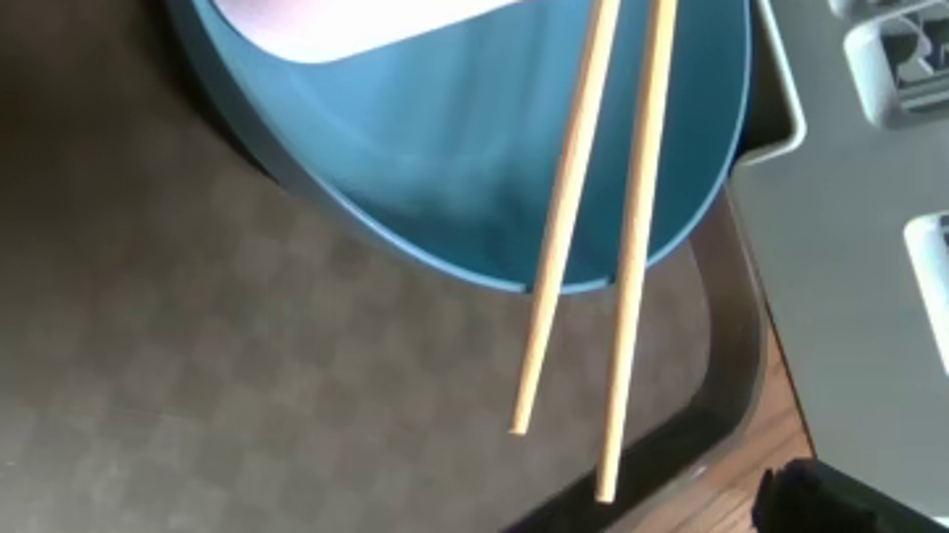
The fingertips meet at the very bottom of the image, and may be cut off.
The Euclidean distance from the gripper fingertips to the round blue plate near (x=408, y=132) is 16.7 centimeters.
